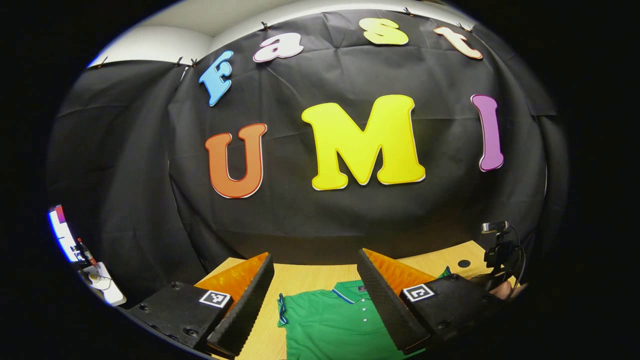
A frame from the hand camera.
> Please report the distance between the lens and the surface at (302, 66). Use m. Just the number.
0.37
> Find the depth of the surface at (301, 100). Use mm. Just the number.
400
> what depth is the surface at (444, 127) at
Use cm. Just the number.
32
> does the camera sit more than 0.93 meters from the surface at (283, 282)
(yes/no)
No
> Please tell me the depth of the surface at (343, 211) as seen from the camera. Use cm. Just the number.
43
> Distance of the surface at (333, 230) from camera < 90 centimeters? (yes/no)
Yes
